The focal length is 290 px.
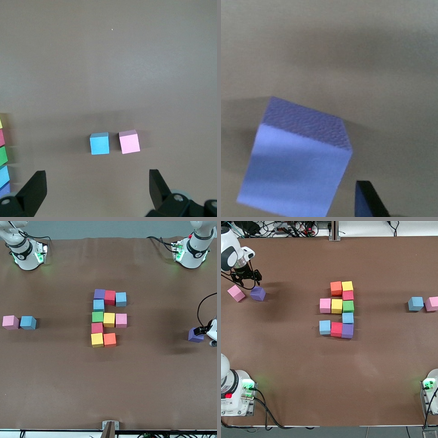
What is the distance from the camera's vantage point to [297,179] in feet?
0.621

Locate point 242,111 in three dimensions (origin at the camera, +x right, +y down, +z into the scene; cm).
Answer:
(-7.2, 0.3, 23.4)

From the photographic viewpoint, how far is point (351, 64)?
0.230 m

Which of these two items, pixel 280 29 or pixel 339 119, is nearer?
pixel 280 29

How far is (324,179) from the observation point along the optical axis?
0.191 m

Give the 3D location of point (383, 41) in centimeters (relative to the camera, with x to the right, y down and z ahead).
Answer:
(4.0, -5.1, 22.7)

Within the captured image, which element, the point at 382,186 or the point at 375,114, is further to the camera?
the point at 382,186

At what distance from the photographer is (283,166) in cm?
18.6

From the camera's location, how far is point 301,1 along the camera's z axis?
211mm

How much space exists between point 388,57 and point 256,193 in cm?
13.9

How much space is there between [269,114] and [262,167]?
0.035 metres

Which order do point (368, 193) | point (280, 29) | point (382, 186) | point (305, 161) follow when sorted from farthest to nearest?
point (382, 186), point (280, 29), point (305, 161), point (368, 193)

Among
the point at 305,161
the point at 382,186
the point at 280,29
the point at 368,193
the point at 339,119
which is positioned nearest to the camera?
the point at 368,193

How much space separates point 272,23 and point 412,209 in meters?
0.201

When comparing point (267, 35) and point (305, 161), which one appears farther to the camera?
point (267, 35)

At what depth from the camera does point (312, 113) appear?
228 mm

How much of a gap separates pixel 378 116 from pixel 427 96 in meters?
0.040

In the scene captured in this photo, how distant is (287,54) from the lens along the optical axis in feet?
0.730

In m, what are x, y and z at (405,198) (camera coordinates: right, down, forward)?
(0.065, 0.078, 0.272)

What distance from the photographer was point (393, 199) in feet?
0.892

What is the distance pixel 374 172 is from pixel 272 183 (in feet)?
0.341

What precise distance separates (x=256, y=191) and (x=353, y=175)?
0.098 meters

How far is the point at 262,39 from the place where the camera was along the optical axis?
0.712 feet
